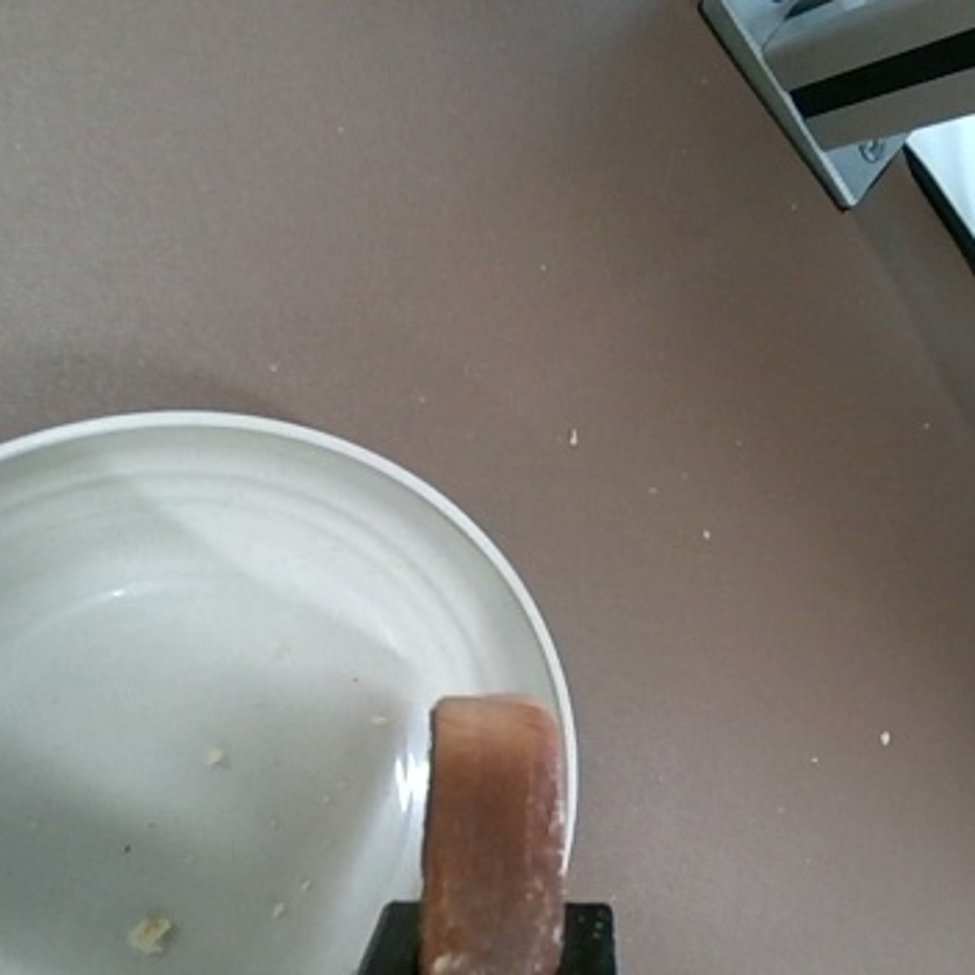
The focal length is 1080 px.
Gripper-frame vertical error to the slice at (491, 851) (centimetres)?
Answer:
2.6 cm up.
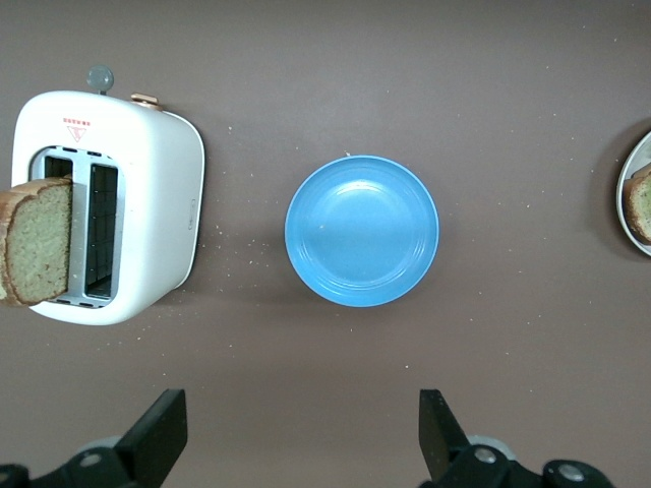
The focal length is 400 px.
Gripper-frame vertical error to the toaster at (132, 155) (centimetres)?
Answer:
12.9 cm up.
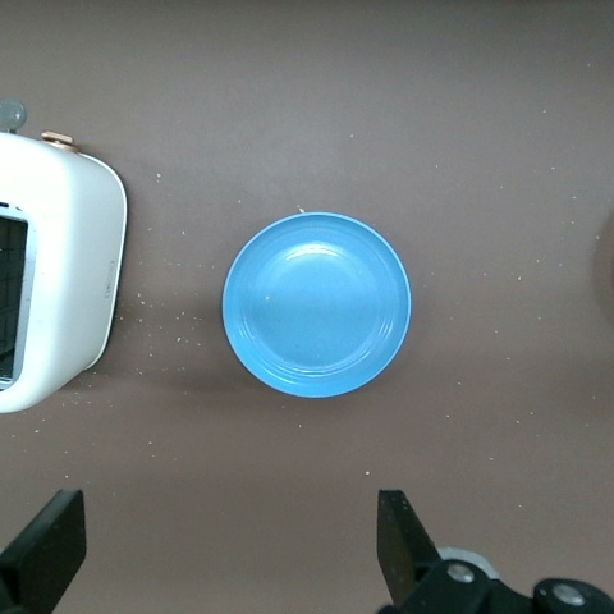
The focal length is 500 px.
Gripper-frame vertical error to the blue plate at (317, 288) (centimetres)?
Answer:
5.5 cm up.
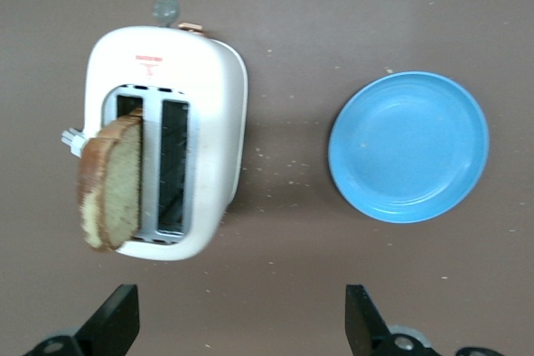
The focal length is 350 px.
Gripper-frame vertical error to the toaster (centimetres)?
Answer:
11.9 cm up.
